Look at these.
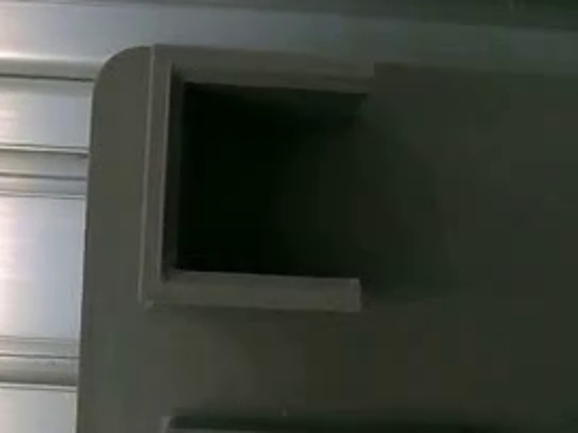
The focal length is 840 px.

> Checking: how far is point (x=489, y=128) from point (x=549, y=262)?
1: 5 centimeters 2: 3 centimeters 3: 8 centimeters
2
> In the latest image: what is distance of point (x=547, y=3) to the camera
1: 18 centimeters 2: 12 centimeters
1
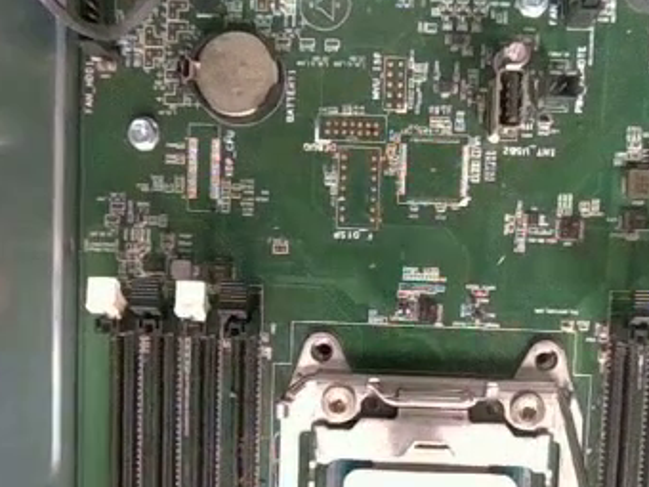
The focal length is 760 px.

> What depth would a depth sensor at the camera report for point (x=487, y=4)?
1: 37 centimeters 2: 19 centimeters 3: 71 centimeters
2
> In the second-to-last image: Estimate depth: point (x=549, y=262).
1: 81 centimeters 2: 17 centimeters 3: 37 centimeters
2
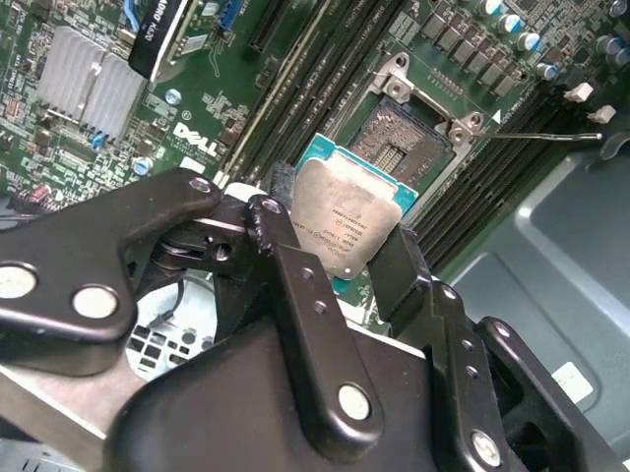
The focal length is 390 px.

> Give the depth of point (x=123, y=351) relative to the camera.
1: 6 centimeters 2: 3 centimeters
1
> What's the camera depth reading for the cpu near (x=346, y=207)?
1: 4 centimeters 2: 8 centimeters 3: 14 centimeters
3
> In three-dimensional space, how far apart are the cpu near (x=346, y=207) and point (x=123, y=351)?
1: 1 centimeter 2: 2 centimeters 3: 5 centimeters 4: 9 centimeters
4
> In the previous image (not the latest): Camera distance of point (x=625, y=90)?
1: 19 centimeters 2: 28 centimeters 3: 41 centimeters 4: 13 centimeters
1
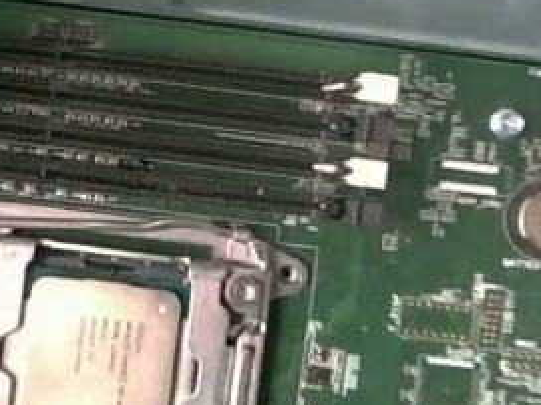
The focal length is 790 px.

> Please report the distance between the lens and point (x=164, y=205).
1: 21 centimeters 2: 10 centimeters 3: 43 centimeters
1
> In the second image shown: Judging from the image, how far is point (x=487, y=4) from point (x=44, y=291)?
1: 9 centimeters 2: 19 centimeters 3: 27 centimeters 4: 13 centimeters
4
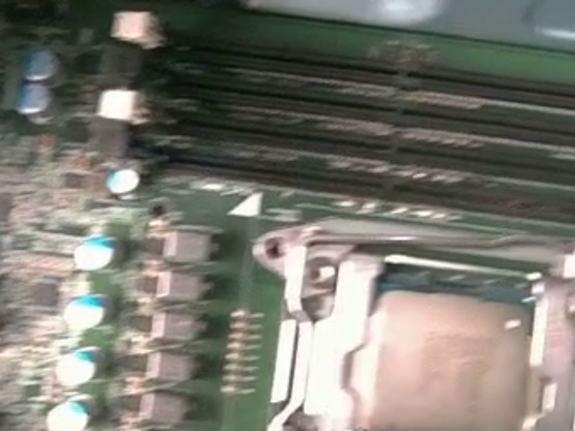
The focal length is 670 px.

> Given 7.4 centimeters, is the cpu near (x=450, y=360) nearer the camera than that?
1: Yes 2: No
2
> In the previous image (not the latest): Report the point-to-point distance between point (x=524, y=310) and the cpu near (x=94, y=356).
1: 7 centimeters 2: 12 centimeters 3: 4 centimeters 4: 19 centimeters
2
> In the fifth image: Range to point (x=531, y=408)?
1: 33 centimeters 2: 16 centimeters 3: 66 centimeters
2
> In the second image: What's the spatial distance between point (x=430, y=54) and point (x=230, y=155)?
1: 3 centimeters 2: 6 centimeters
2
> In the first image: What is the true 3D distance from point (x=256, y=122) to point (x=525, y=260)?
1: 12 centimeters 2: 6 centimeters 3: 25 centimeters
2
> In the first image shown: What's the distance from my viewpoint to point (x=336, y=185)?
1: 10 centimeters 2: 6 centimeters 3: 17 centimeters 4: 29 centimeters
3
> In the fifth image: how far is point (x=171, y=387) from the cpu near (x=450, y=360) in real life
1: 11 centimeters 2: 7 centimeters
2
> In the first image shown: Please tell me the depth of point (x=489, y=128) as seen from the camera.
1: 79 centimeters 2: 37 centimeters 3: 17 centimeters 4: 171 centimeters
3
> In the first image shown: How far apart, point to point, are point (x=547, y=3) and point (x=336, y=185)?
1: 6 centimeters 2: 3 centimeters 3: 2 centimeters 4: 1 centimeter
1
